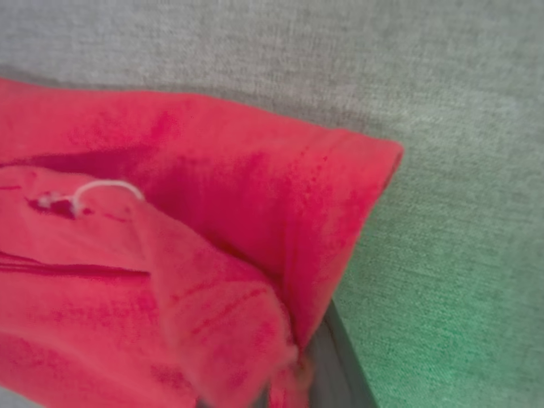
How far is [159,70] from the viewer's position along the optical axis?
0.092m

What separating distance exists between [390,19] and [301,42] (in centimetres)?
2.5

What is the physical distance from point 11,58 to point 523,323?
197mm

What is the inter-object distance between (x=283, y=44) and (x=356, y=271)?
72 millimetres

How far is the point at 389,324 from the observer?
86 mm

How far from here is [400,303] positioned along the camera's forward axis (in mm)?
84

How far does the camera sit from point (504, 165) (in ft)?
0.237

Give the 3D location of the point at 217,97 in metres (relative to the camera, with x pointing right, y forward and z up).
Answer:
(-0.017, 0.089, 0.034)

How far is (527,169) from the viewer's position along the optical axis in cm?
7.1

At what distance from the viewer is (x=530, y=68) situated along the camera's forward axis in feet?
0.223

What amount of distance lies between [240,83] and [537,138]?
0.279ft

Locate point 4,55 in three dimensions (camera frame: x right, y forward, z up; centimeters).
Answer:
(-10.3, 10.6, 5.7)

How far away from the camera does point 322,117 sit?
0.270 ft

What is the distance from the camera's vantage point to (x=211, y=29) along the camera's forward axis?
8.7 centimetres

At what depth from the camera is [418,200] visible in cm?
7.9

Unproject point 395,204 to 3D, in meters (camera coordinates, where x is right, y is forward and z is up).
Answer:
(0.036, 0.080, 0.000)

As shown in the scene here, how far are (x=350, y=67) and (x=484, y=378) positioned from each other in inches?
4.04
